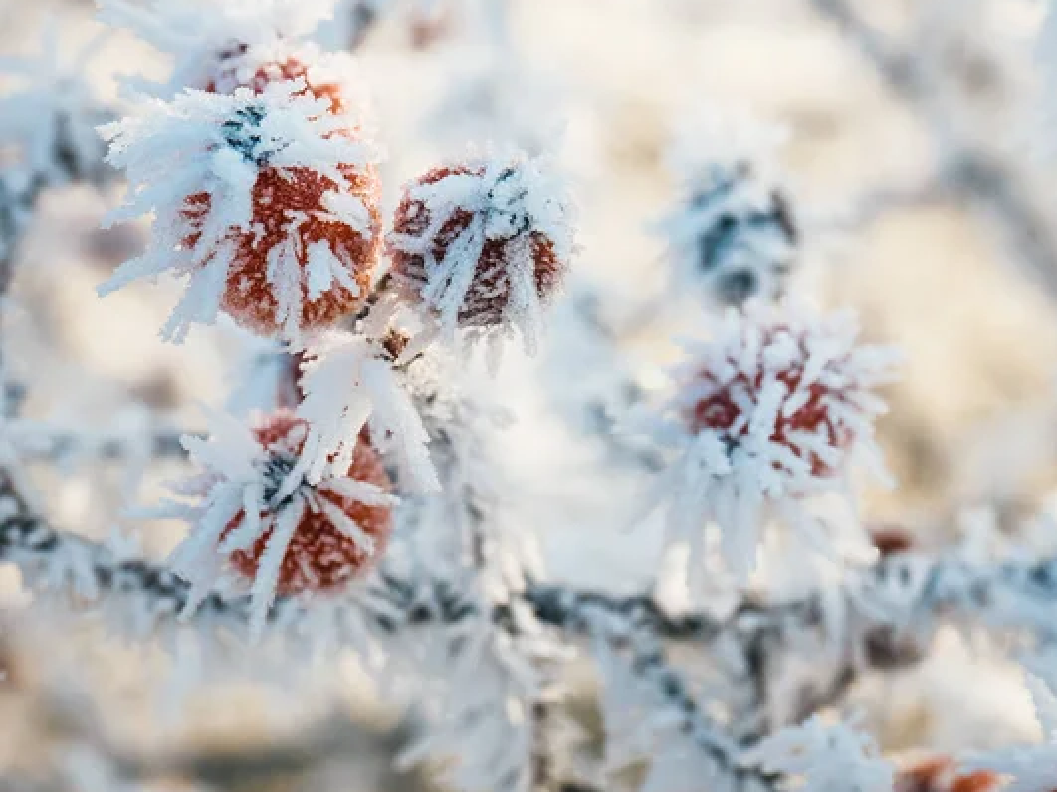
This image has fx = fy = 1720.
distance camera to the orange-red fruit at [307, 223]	11 cm
